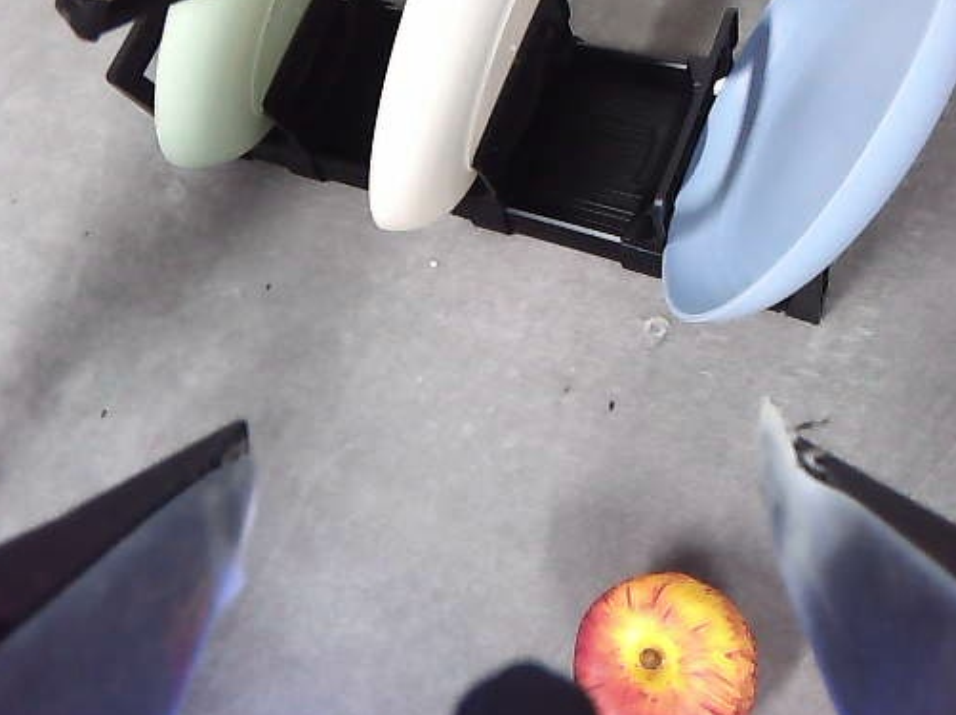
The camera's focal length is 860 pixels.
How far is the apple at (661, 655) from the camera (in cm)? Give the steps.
Real size: about 6.9 cm
Edges: (575, 655), (756, 655)
Size in the image = 756 - 575 = 181 px
Depth = focal length * real size / size in the image = 860 * 6.9 / 181 = 32.8 cm
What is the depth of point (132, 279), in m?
0.54
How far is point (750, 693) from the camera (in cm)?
32.6
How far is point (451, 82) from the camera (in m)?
0.32
